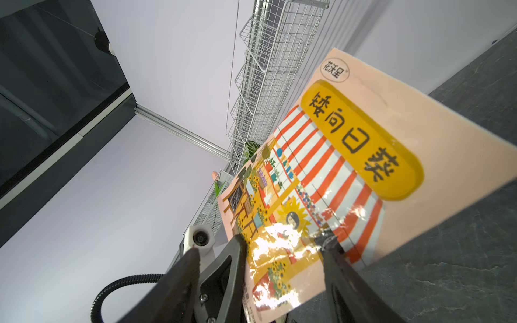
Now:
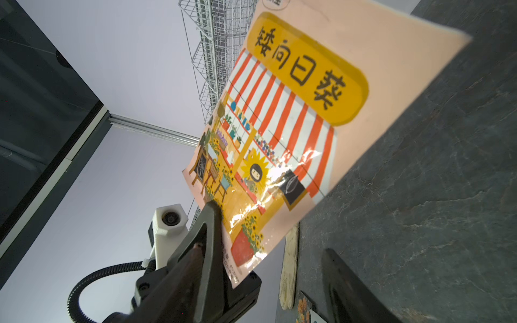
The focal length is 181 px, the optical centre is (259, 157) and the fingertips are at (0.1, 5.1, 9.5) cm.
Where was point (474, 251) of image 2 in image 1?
[486, 320]
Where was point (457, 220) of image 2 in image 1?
[471, 287]
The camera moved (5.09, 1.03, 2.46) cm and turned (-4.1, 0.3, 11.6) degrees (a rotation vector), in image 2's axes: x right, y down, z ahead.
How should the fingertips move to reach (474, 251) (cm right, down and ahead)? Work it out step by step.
In image 1: (486, 320)
Lens distortion: small, but non-square pixels can throw off triangulation
Depth by eye ≈ 15.3 cm
Right of the camera ≈ 18.2 cm
Down from the camera ≈ 7.5 cm
From the fingertips = (right, down, depth) − fingertips = (18.2, 7.5, 15.3) − (0.1, 5.1, 9.5) = (18.1, 2.4, 5.8) cm
Between the fingers? no
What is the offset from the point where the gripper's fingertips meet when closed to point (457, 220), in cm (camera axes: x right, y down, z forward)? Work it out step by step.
In image 1: (471, 287)
Lens distortion: small
With the camera's turn undone = (471, 287) rotated by (4.1, -0.3, -11.6) degrees = (480, 225)
Parallax in x = 480 − 457 = 23 px
Pixels from centre = 480 − 259 = 221 px
Depth = (focal length × move right − pixels from centre × move ahead) / parallax = (181 × 5.09 − 221 × 2.46) / 23 = (921.29 − 543.66) / 23 = 377.63 / 23 = 16.4 cm
Right of the camera ≈ 17.9 cm
Down from the camera ≈ 5.4 cm
From the fingertips = (right, down, depth) − fingertips = (17.9, 5.4, 16.4) − (0.1, 5.1, 9.5) = (17.8, 0.3, 6.9) cm
Between the fingers? no
